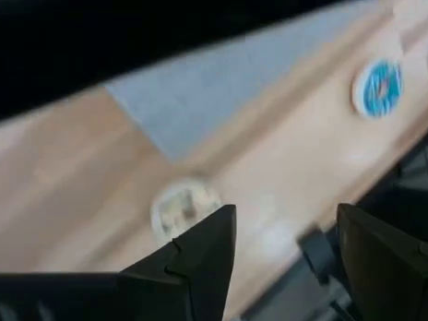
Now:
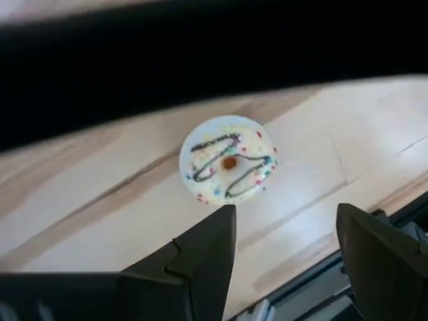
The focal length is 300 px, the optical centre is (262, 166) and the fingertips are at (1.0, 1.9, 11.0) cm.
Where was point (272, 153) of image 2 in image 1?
[218, 200]
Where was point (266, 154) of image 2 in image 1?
[213, 202]
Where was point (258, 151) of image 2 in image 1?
[208, 201]
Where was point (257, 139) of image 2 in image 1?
[206, 193]
